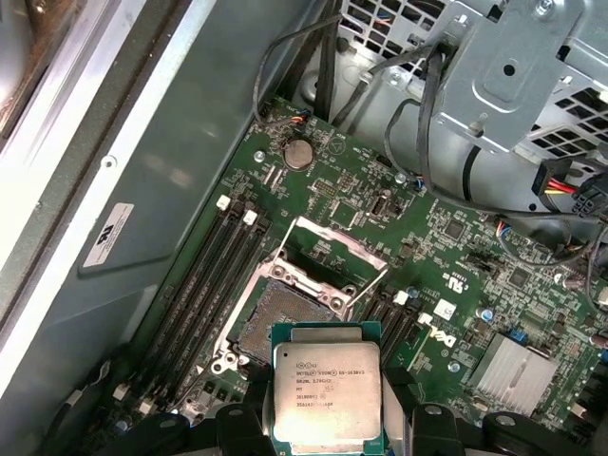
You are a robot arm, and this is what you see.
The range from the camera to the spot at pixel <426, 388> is 27 cm.
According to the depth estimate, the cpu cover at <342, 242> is 27 cm from the camera.
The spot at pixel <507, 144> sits 18 cm from the camera.
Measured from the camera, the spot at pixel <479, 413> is 27 cm away.
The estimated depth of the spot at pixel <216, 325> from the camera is 27 cm.
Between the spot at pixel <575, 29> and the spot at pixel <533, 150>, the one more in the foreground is the spot at pixel <575, 29>.
